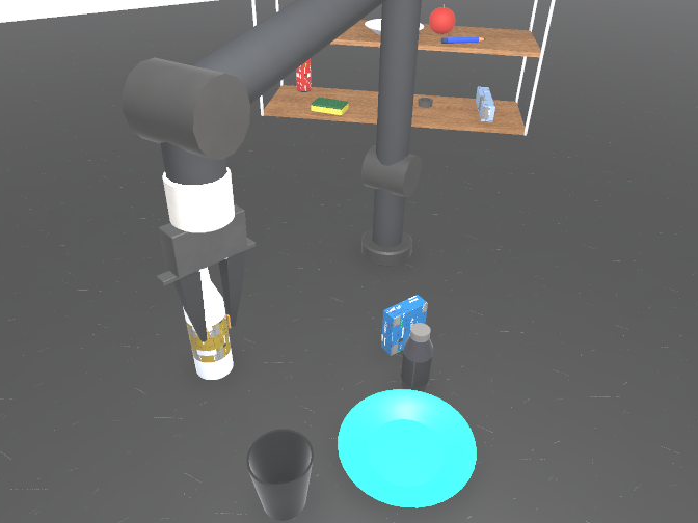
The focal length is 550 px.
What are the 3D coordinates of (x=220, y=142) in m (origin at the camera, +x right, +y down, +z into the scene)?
(-0.127, -0.118, 0.555)

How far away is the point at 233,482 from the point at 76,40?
2.447 meters

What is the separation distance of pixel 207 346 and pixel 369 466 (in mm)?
306

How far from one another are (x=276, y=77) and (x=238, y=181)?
0.866 m

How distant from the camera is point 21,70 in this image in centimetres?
218.2

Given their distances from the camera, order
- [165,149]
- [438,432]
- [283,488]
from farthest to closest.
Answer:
[438,432] → [283,488] → [165,149]

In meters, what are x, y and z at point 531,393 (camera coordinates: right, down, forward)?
(0.297, 0.216, 0.887)

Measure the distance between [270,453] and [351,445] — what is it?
12.5 cm

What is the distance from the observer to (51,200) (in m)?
1.370

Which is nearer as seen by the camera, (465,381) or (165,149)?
(165,149)

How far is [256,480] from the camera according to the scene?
25.87 inches

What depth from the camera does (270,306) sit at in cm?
105.7

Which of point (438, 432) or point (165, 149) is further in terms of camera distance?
point (438, 432)

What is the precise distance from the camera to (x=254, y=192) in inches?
55.92

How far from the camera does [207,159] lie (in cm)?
57.0

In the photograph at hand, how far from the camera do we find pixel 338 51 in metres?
2.505

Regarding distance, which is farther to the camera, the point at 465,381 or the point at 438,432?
the point at 465,381

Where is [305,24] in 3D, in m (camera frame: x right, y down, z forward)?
(-0.051, -0.281, 0.656)

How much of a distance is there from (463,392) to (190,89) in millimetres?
622

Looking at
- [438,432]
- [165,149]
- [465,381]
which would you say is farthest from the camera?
[465,381]

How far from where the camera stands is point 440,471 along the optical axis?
2.514ft

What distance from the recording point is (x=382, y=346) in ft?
3.166

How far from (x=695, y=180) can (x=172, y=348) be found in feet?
4.748
